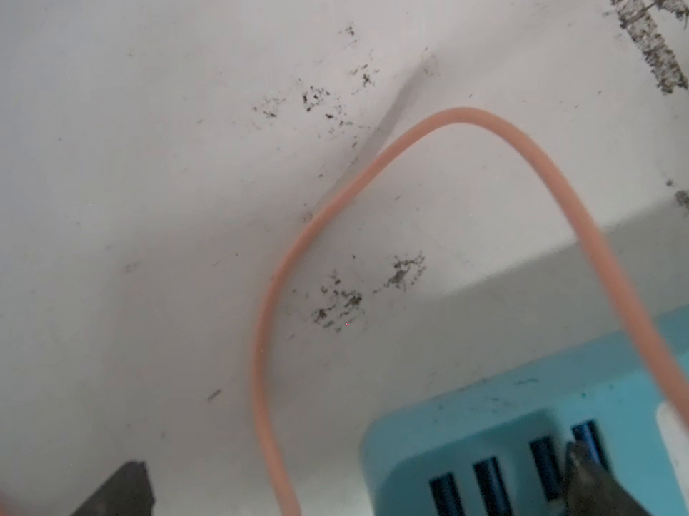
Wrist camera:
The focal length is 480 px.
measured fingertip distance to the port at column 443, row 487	0.02 metres
